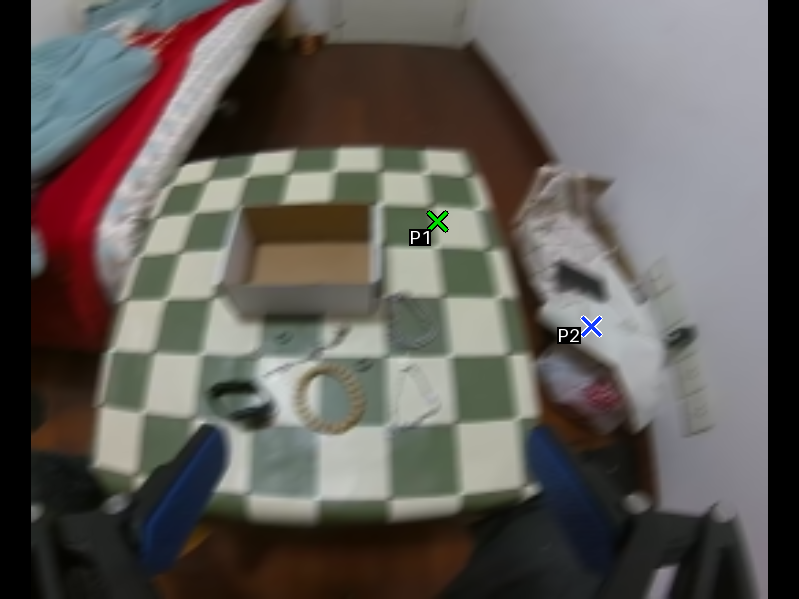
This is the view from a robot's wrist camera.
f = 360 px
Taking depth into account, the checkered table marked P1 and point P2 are 443 millimetres apart.
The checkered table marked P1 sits 523 millimetres from the camera.
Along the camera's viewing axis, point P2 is 702 millimetres out.
